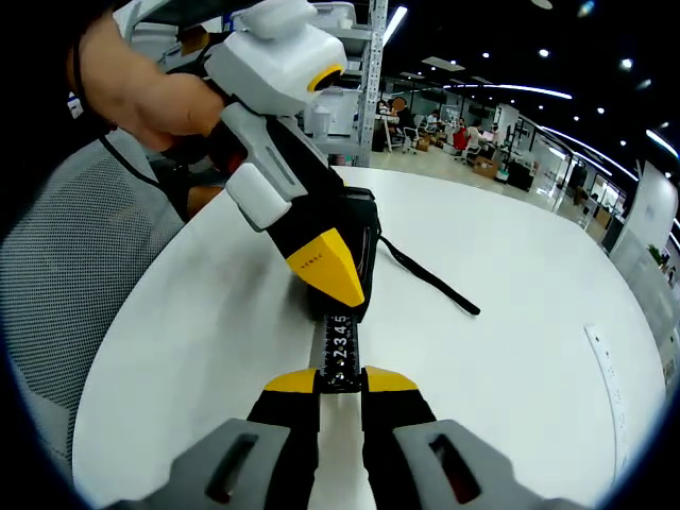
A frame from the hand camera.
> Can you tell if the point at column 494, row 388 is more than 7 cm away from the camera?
Yes
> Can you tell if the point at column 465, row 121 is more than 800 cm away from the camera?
No
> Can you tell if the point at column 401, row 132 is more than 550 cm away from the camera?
No
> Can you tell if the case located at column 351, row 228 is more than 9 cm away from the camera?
Yes
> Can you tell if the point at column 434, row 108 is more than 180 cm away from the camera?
Yes
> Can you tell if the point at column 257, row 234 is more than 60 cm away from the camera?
No
